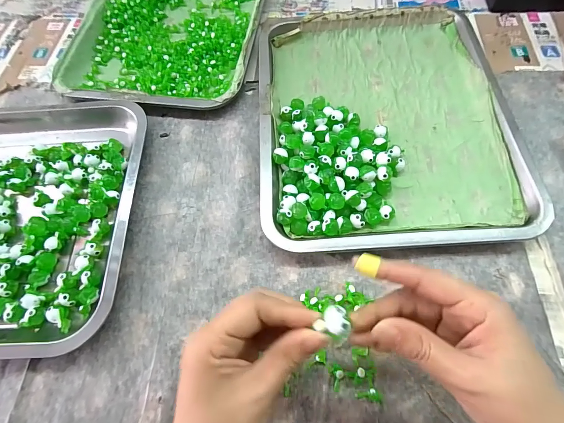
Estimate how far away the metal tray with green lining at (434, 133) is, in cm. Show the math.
Edges: (259, 203), (553, 205)
True size ≈ 32.2 cm
Apparent size = sqrt((553 - 259)^2 + (205 - 203)^2) = 294 px
Focal length ≈ 320 px
Depth = focal length * true size / apparent size = 320 * 32.2 / 294 = 35.0 cm
